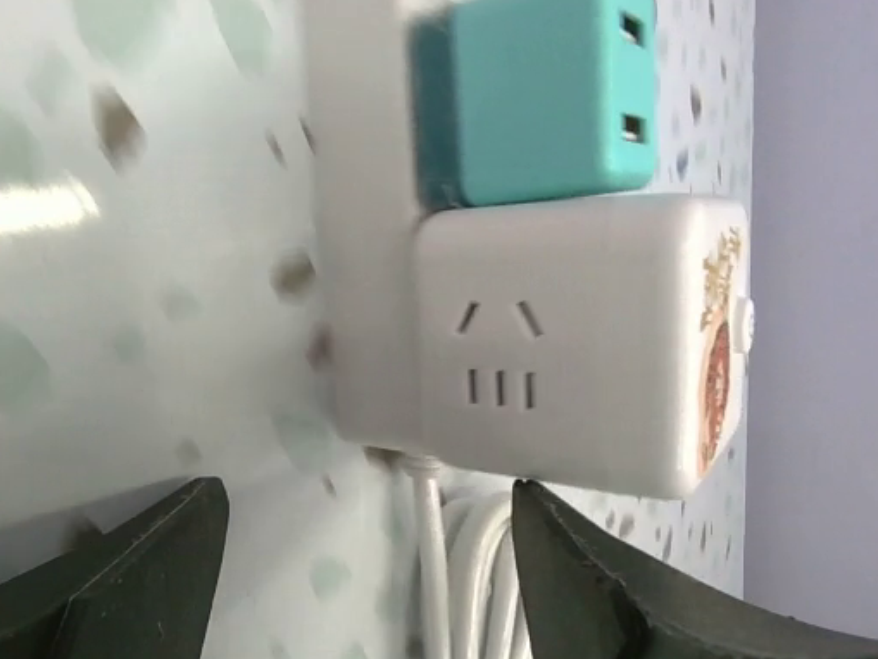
Prompt: Is the teal plug seen at 554,52 located on the left relative to the gripper in this image? Return JSON.
Response: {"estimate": false}

Prompt: Forward gap along the gripper's axis between gripper tips and the teal plug seen at 554,52? (Unit: centimetres) Return JSON.
Response: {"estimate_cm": 4}

